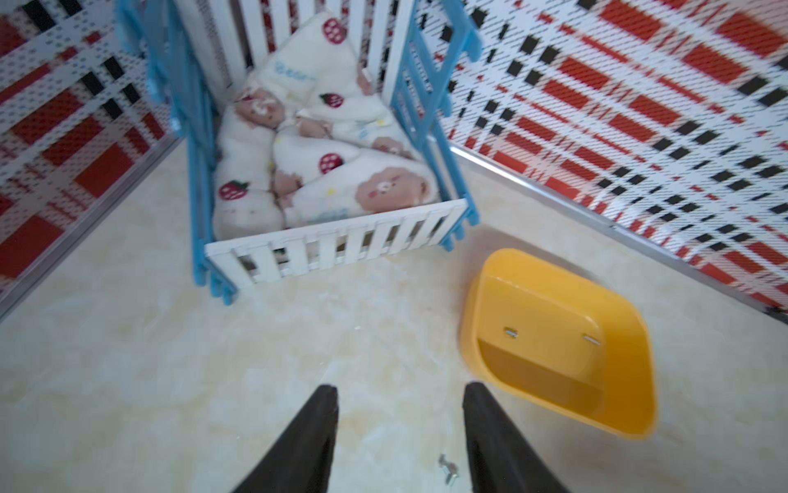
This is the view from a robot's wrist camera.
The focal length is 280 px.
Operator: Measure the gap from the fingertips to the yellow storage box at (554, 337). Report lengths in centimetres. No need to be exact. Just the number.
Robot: 39
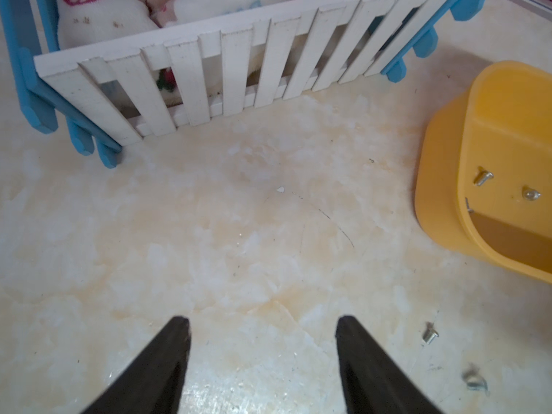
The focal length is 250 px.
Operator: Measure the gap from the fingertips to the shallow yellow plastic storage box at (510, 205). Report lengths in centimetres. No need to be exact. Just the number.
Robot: 31
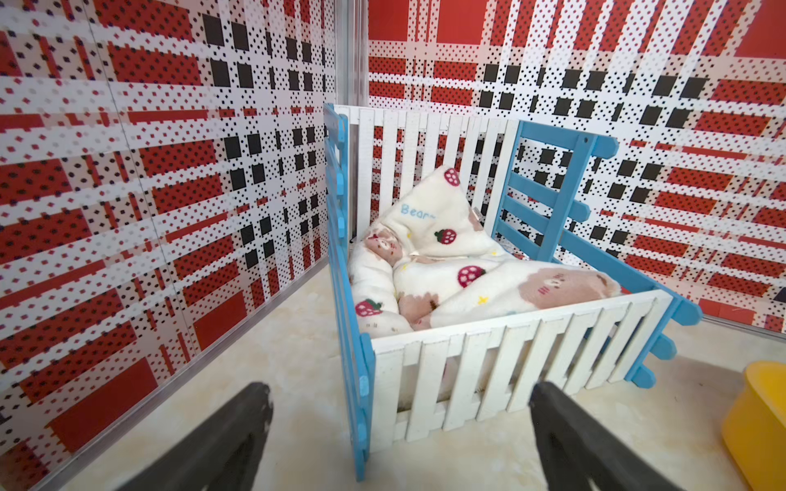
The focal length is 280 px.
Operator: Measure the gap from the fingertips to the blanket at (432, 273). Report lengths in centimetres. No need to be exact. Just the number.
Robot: 23
